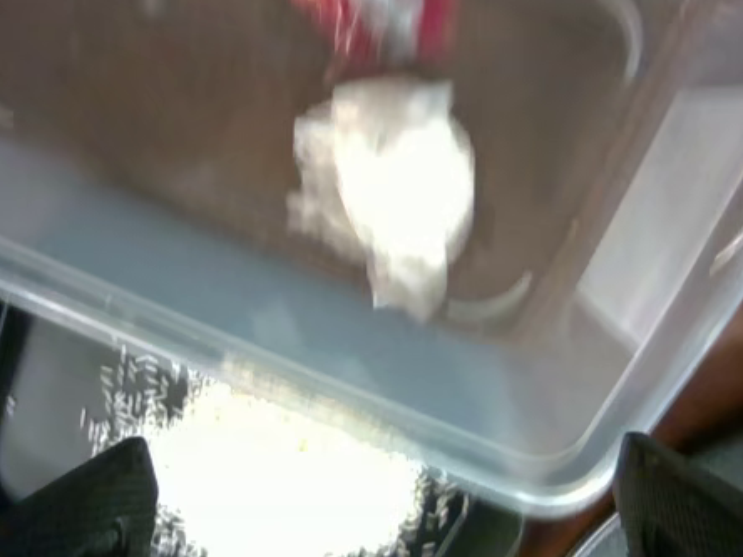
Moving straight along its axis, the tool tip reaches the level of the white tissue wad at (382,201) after 14 centimeters.
